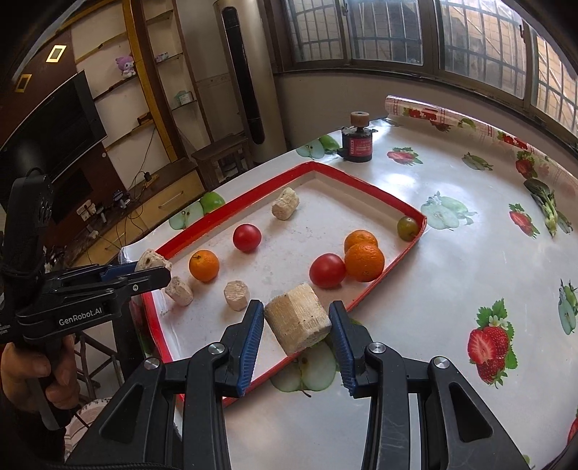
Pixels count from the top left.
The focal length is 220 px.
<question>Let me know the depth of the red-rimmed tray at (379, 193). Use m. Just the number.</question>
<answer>0.264</answer>
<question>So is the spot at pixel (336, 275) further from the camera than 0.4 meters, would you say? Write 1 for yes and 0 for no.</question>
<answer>0</answer>
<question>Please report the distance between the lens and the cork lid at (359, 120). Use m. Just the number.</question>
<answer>0.320</answer>
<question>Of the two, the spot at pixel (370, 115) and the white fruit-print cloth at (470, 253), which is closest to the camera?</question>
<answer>white fruit-print cloth at (470, 253)</answer>
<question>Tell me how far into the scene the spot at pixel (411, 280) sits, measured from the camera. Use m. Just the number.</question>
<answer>0.205</answer>
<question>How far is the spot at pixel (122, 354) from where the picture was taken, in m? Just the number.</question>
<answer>0.179</answer>
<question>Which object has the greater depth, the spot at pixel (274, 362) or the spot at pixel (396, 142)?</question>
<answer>spot at pixel (396, 142)</answer>
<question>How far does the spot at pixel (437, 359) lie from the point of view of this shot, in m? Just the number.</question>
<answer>0.065</answer>
